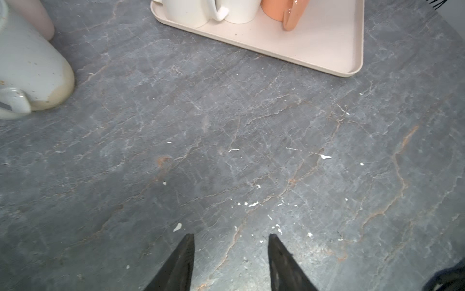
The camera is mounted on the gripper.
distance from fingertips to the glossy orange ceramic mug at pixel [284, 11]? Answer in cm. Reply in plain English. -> Distance from the claw tips to the glossy orange ceramic mug at pixel [284, 11] is estimated at 34.8cm.
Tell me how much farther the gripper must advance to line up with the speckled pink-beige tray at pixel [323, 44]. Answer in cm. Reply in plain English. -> Along the tool axis, the speckled pink-beige tray at pixel [323, 44] sits beyond the tool tip by 28.3cm.
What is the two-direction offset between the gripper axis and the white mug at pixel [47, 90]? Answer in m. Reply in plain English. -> The alignment correction needed for the white mug at pixel [47, 90] in gripper coordinates is 0.231m to the left and 0.057m up.
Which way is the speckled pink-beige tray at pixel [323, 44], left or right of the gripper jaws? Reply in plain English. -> Relative to my fingers, the speckled pink-beige tray at pixel [323, 44] is on my right.
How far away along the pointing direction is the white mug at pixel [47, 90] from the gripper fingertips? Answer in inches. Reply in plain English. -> The forward offset of the white mug at pixel [47, 90] from the gripper's fingertips along the tool axis is 6.2in.
